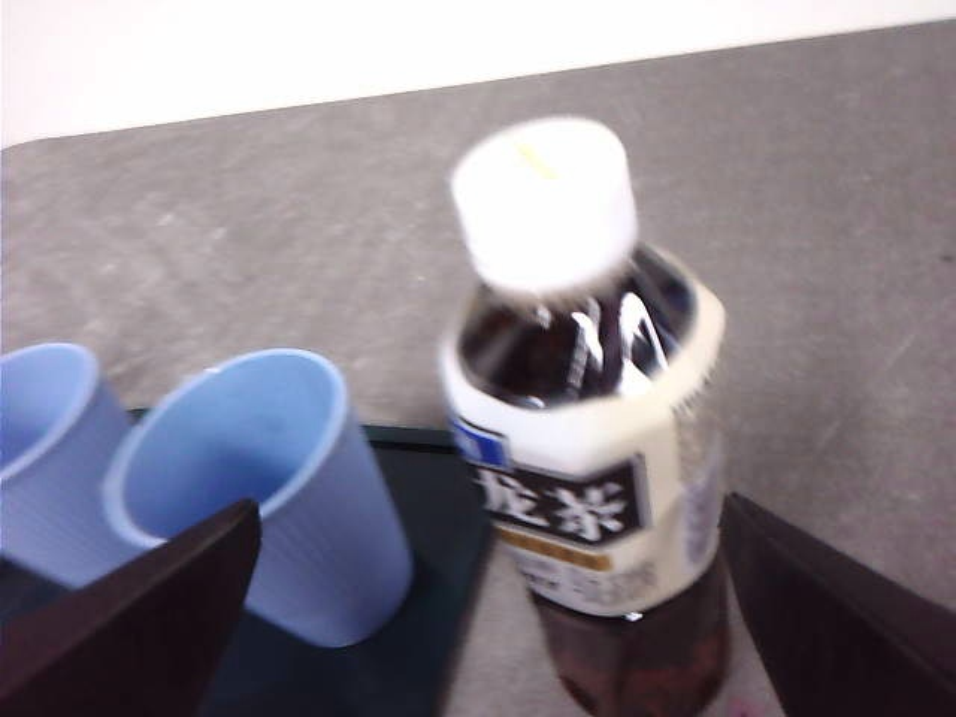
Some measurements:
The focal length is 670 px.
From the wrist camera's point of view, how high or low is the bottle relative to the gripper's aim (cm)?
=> up: 1.2 centimetres
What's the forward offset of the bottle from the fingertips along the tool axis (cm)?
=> 0.9 centimetres
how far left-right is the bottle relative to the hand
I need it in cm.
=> right: 1.8 centimetres
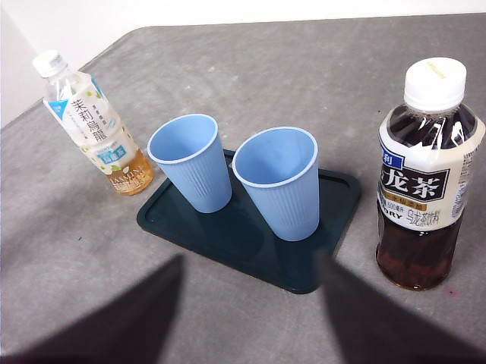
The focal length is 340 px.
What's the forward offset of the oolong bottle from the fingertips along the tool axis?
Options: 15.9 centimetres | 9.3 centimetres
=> 9.3 centimetres
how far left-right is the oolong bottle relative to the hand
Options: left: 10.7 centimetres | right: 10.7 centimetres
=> right: 10.7 centimetres
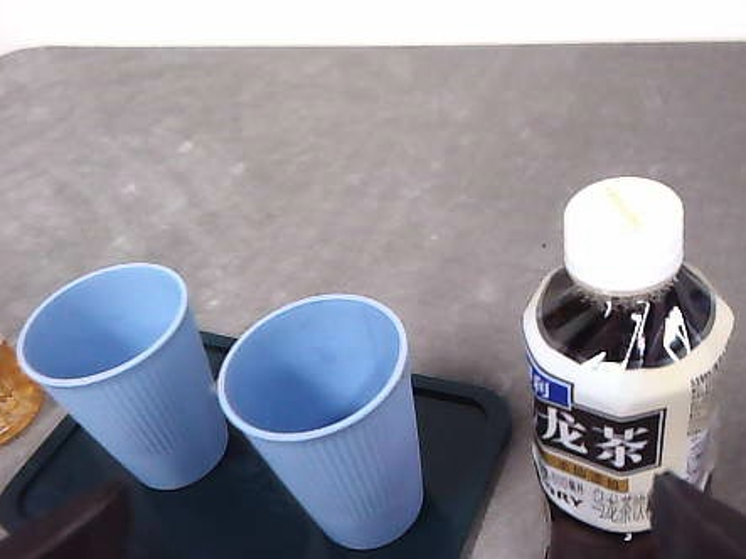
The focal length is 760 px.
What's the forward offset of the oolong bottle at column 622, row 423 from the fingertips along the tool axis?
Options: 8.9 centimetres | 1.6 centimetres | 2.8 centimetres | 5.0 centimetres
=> 8.9 centimetres
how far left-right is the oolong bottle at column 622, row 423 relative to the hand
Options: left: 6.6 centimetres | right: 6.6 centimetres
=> right: 6.6 centimetres
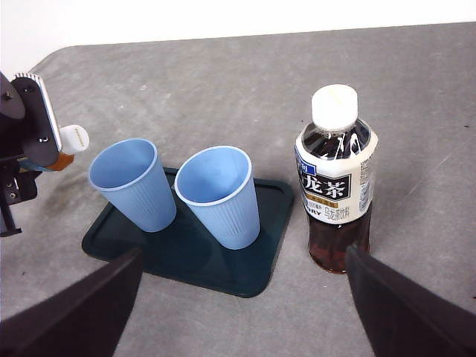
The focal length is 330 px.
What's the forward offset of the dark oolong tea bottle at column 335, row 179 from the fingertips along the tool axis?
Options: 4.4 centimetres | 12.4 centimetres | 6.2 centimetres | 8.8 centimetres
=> 12.4 centimetres
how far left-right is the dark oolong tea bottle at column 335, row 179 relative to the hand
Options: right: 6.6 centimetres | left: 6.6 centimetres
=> right: 6.6 centimetres
